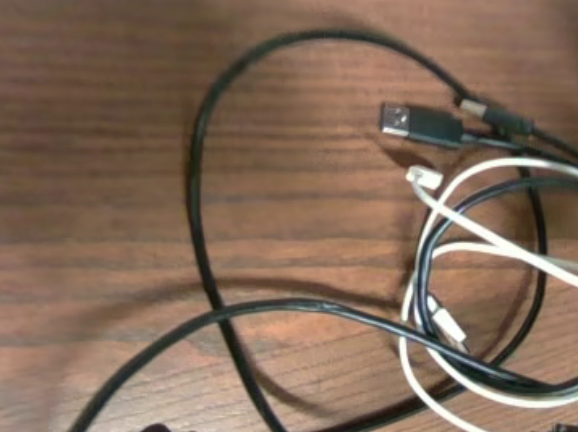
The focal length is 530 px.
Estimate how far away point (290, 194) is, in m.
0.220
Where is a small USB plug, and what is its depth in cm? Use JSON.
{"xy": [429, 125], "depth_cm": 24.6}
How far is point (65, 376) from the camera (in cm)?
18.3
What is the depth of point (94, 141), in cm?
19.0
